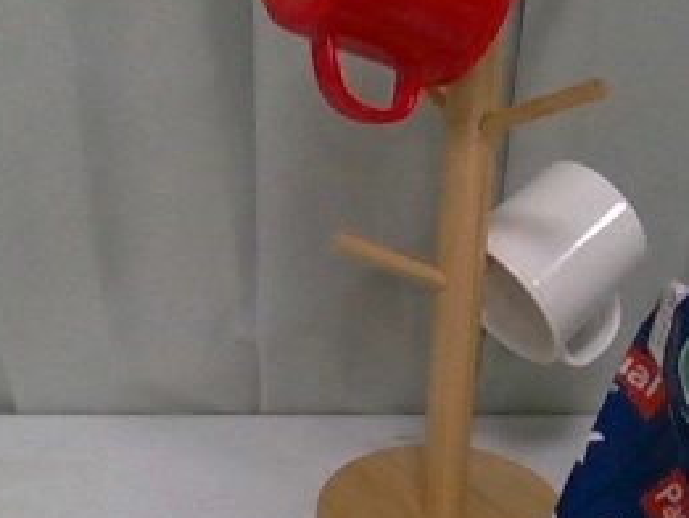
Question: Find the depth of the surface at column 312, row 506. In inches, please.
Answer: 21.7 inches

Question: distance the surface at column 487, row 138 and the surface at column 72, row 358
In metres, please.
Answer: 0.287 metres

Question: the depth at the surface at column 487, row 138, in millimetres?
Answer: 438 millimetres

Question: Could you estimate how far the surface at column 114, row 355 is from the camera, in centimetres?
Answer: 59.9 centimetres

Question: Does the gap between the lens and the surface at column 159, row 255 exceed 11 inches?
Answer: Yep

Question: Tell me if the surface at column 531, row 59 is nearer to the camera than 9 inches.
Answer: Nope

